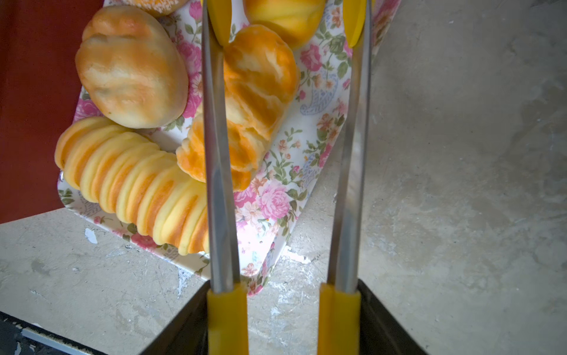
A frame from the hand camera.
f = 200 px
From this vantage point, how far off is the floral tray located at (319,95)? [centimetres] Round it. 17
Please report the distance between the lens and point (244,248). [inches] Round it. 8
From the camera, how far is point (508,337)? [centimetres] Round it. 20
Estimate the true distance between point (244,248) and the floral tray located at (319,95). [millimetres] 151
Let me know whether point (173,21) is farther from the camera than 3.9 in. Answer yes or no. Yes.
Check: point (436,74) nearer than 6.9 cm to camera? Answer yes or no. No.
